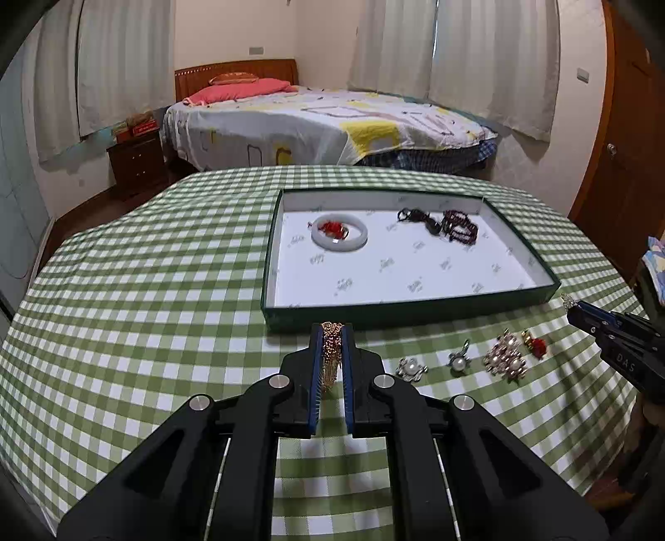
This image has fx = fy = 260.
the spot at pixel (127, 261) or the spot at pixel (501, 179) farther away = the spot at pixel (501, 179)
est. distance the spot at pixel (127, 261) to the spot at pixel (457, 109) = 1.96 meters
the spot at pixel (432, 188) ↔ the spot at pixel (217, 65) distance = 2.48 meters
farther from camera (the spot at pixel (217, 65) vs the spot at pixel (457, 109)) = the spot at pixel (217, 65)
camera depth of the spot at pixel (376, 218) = 0.35 meters
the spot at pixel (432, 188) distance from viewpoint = 0.50 meters
